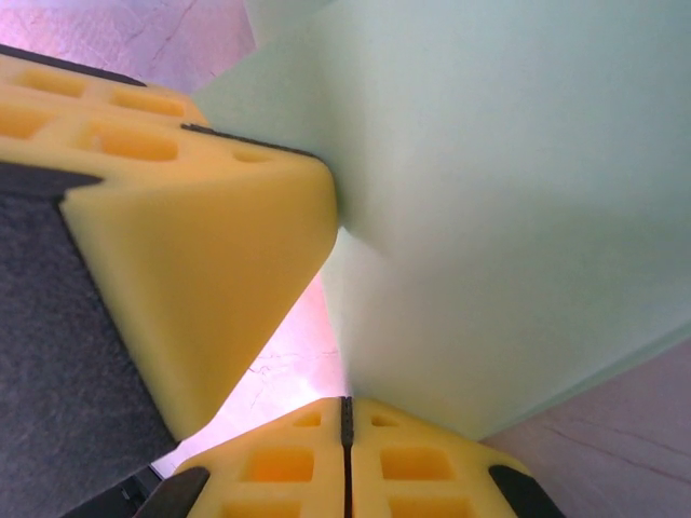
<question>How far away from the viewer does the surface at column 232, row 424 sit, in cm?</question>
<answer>15.2 centimetres.</answer>
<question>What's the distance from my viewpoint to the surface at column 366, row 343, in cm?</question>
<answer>8.2 centimetres.</answer>
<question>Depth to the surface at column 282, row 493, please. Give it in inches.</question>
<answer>That's 2.2 inches.</answer>
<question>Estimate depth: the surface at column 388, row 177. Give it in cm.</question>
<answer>That's 6.3 centimetres.</answer>
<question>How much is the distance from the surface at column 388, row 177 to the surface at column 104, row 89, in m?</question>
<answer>My estimate is 0.045 metres.</answer>
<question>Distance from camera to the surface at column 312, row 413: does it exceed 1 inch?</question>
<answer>yep</answer>
